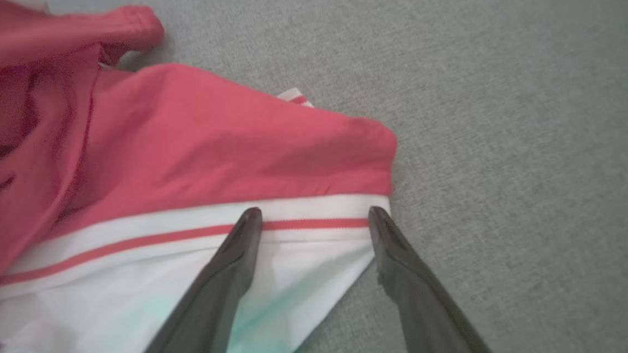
which one closer to camera, the spot at pixel column 489, row 314 or the spot at pixel column 444, row 98? The spot at pixel column 489, row 314
Please tell me the depth of the spot at pixel column 469, row 60 as seen from the camera. I need it in centimeters. Approximately 14.0 centimetres
What's the range from the camera to the spot at pixel column 175, row 154 (centimeters)? Approximately 10.2 centimetres
Please report the distance between the lens and the spot at pixel column 142, row 249. I need it in centimeters. Approximately 9.3 centimetres
Where along the depth axis is the spot at pixel column 513, row 259, counting from the camera (centimeters)? Approximately 10.1 centimetres
Work out how far the spot at pixel column 87, row 211 is from the camera's viewpoint. I need it in centimeters. Approximately 9.8 centimetres
